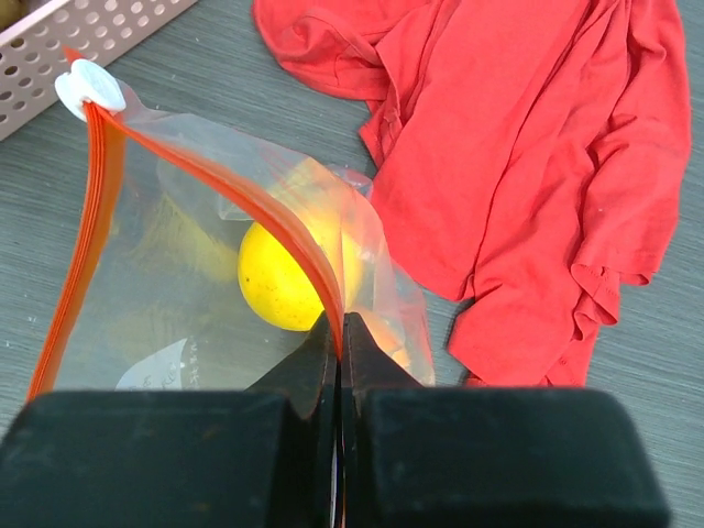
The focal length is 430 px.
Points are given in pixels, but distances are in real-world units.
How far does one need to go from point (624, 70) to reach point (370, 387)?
1.321ft

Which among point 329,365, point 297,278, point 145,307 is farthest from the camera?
point 145,307

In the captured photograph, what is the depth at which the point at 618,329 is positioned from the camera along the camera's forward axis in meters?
0.379

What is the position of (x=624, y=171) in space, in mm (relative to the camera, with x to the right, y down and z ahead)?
(230, -81, 354)

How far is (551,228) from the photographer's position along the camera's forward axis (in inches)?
13.49

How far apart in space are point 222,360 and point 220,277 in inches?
2.44

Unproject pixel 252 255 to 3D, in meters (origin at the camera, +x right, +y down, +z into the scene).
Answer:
(-0.055, -0.008, 0.254)

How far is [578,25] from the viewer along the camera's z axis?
343mm

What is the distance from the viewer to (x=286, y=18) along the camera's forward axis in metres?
0.340

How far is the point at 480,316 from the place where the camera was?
0.342 m

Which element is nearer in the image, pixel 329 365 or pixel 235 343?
pixel 329 365

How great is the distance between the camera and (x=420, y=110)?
318mm

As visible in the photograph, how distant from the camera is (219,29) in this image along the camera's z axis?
1.117ft

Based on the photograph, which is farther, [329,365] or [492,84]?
[492,84]

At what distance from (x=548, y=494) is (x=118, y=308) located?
336 mm

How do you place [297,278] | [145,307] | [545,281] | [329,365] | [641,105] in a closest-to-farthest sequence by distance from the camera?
[329,365], [297,278], [145,307], [545,281], [641,105]

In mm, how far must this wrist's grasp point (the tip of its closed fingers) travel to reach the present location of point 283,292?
106

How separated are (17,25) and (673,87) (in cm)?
49.1

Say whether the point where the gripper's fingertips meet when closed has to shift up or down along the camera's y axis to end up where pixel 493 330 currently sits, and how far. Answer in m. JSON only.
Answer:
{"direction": "down", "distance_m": 0.031}

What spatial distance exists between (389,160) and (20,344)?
0.297 m

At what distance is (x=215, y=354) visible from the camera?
0.323 metres

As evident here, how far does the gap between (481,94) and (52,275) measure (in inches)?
13.70

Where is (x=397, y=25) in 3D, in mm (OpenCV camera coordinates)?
(40, -191, 337)

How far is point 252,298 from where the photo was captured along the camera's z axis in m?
0.261

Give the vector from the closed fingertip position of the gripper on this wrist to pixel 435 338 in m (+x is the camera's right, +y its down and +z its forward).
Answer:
(0.074, 0.038, 0.202)

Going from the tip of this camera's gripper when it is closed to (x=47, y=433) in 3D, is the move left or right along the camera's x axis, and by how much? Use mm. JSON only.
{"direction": "left", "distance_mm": 21}

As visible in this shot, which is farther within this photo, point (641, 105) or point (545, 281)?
point (641, 105)
